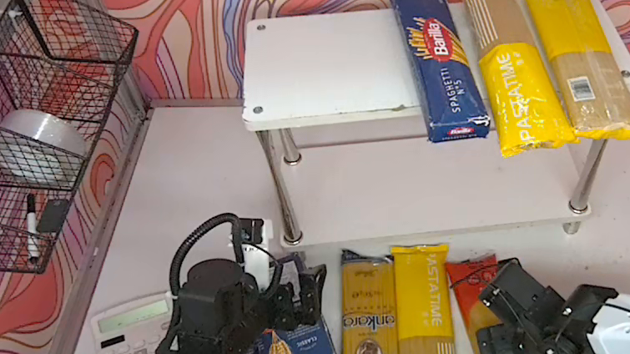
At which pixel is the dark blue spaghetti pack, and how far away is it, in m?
(453, 98), 0.699 m
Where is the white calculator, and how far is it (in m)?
(127, 336), 0.889 m
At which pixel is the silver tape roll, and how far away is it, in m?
(71, 138), 0.748 m
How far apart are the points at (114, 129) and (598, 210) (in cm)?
91.9
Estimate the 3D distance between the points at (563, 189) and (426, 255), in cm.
25.4
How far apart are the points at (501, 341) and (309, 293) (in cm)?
25.8
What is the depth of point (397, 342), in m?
0.900
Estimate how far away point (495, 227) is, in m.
0.976
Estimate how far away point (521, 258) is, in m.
1.005
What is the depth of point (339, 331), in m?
0.916
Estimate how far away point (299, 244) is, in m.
0.952
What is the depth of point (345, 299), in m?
0.935
